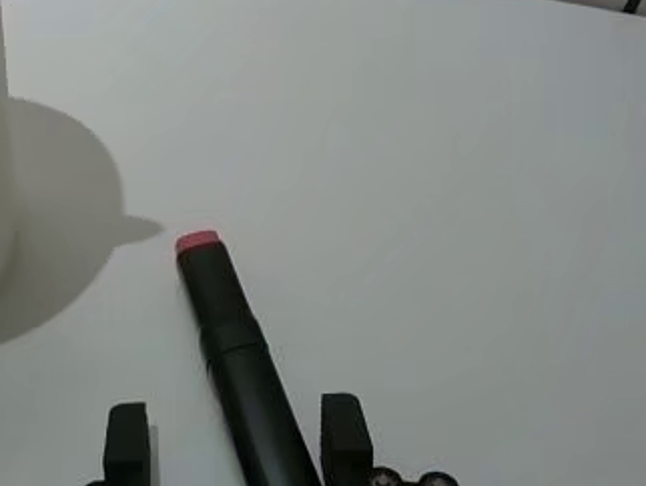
(1) Depth of the slim black pen seen at (245, 362) from the viewer? Reply in plain English.
Solution: The z-distance from the camera to the slim black pen seen at (245, 362) is 18.6 centimetres.
(2) Depth of the point at (378, 1) from the viewer? Reply in plain English.
Solution: The z-distance from the camera to the point at (378, 1) is 29.1 centimetres.
(3) Depth of the point at (123, 458) from the viewer? Reply in plain English.
Solution: The z-distance from the camera to the point at (123, 458) is 15.5 centimetres.
(4) Depth of the point at (390, 211) from the viewer? Reply in plain English.
Solution: The z-distance from the camera to the point at (390, 211) is 23.8 centimetres.
(5) Depth of the point at (638, 368) from the viewer? Reply in plain English.
Solution: The z-distance from the camera to the point at (638, 368) is 22.1 centimetres.
(6) Depth of the point at (319, 462) from the viewer? Reply in plain English.
Solution: The z-distance from the camera to the point at (319, 462) is 18.9 centimetres.
(7) How far back from the lens is the point at (11, 416)? Reply in plain English.
Solution: The point at (11, 416) sits 18.4 centimetres from the camera.
